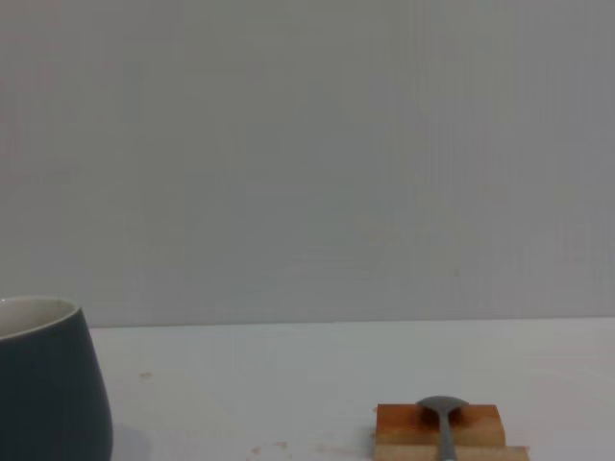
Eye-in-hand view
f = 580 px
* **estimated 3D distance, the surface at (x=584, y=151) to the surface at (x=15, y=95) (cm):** 46.7
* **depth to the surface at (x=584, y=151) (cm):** 46.3
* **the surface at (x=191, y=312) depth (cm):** 53.4
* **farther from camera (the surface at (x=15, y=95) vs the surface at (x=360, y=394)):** surface at (x=15, y=95)
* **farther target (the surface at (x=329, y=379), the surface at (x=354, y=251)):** surface at (x=354, y=251)
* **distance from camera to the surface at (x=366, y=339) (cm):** 47.1
